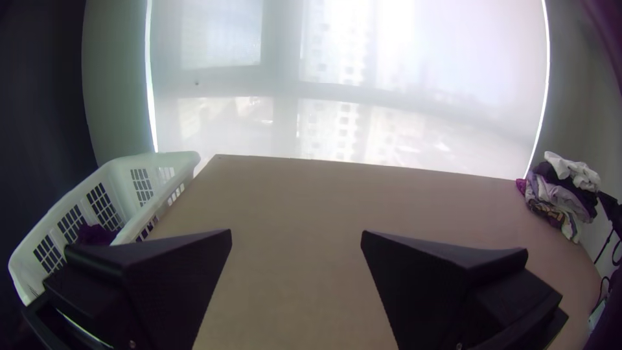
[request] what depth is the point at column 165, row 137 at
a: 20.5 in
b: 32.1 in
[reply] b: 32.1 in
[request] From this vantage point, how far off is the point at column 273, row 190?
a: 8.3 in
b: 18.0 in
c: 3.8 in
[reply] b: 18.0 in
[request] Tell me if the point at column 360, row 324 is nearer to the camera than 19 in.
a: No
b: Yes
[reply] b: Yes
[request] From the camera's point of view, is the point at column 282, row 144 more than 65 in away?
a: Yes
b: No
[reply] b: No
[request] From the camera's point of view, which is nearer: the point at column 192, row 11 or the point at column 235, row 239?
a: the point at column 192, row 11
b: the point at column 235, row 239
[reply] b: the point at column 235, row 239
[request] Report the depth value at the point at column 447, row 67.
a: 42.1 in
b: 73.9 in
c: 24.0 in
d: 13.7 in
[reply] c: 24.0 in
